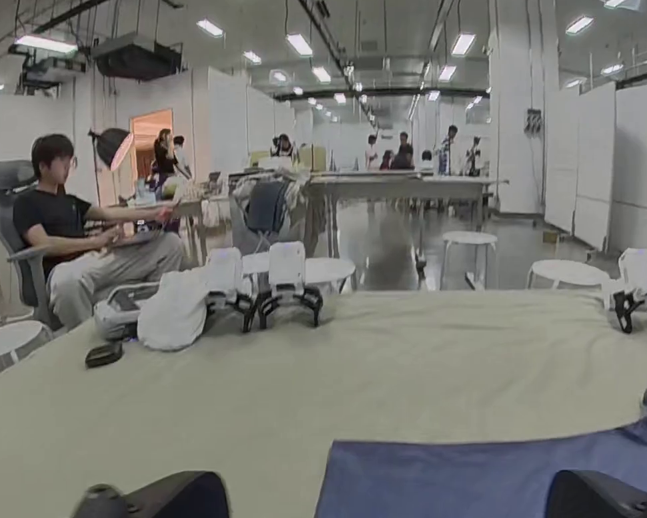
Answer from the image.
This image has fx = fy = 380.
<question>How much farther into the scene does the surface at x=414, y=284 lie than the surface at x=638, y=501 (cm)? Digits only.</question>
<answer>267</answer>
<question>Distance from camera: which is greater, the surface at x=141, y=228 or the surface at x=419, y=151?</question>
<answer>surface at x=419, y=151</answer>
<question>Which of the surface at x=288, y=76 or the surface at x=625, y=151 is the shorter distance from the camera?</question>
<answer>surface at x=625, y=151</answer>
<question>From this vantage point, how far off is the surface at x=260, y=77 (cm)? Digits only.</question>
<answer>756</answer>
